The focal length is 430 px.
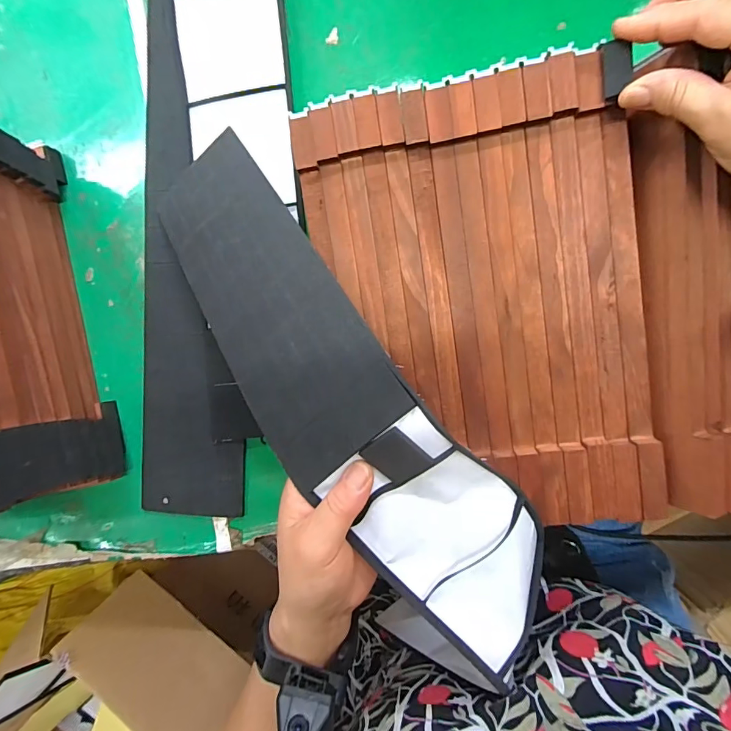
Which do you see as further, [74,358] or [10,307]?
[74,358]

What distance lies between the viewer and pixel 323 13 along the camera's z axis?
0.366m

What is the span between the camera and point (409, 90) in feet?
0.905

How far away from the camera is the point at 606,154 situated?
0.894 feet

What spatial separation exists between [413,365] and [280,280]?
110 millimetres

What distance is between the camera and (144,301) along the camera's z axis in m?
0.390

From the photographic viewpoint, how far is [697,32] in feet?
0.719

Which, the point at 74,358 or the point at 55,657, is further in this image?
the point at 55,657

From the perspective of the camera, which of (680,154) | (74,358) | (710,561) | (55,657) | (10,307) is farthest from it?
(710,561)

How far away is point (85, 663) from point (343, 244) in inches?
23.27

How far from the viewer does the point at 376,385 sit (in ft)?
0.804

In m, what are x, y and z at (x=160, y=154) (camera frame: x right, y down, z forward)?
(-0.180, -0.185, 0.377)

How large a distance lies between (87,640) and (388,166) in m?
0.642

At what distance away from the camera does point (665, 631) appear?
0.270 meters

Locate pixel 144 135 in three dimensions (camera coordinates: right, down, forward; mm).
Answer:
(-200, -208, 389)

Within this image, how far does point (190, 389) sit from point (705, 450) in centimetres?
38.5

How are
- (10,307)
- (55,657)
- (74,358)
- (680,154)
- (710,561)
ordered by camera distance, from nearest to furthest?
1. (680,154)
2. (10,307)
3. (74,358)
4. (55,657)
5. (710,561)

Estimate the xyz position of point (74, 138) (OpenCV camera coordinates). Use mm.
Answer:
(-274, -213, 404)

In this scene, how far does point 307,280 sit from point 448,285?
0.315 feet

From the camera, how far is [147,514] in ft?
1.298

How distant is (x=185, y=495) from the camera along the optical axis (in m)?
0.384

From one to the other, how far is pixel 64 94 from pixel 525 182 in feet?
1.411

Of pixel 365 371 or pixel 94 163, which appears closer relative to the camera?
pixel 365 371
